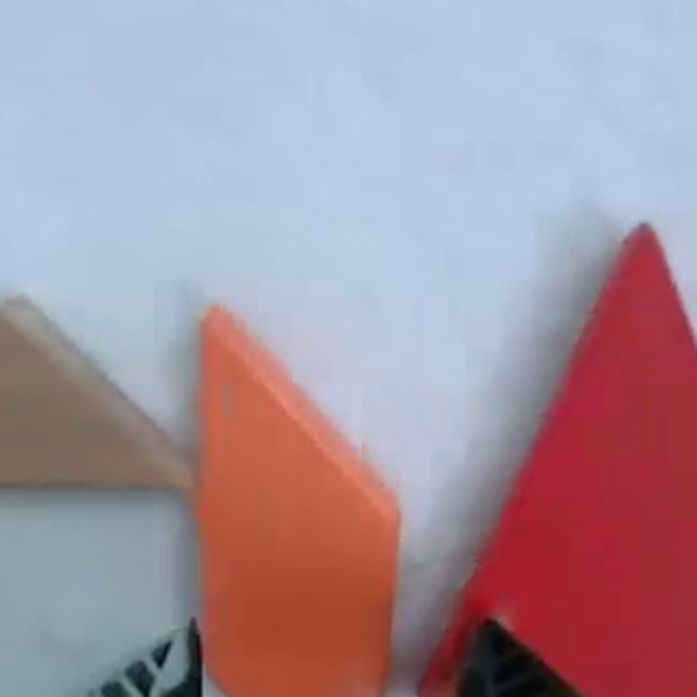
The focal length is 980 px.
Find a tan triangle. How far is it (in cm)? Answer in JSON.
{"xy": [20, 414], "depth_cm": 13.9}
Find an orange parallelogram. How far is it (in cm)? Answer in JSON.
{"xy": [293, 542], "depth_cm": 13.4}
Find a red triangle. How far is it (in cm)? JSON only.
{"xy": [669, 596], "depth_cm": 12.8}
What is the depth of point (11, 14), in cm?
12.8
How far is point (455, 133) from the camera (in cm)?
12.2
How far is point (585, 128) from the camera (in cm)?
11.9
